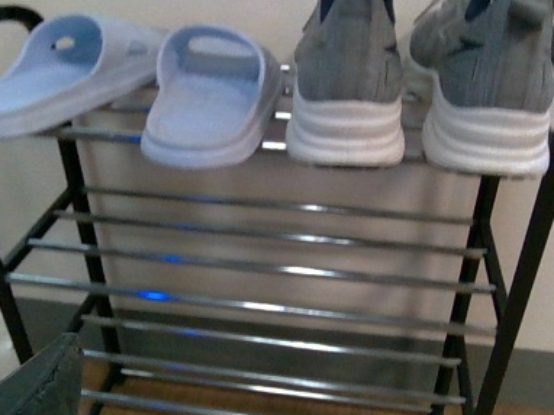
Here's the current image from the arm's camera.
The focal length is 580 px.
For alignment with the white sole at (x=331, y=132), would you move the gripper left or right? The white sole at (x=331, y=132)? right.
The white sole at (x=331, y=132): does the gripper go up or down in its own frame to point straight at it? You'd move down.
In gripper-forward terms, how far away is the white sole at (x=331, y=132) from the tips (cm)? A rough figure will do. About 28 centimeters along the axis.
